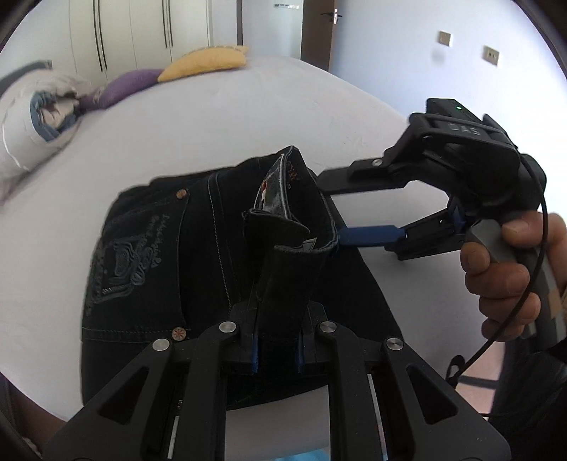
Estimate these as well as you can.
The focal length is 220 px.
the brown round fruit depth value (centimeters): Can't see any brown round fruit.
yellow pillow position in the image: (205, 61)
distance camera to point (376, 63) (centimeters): 130
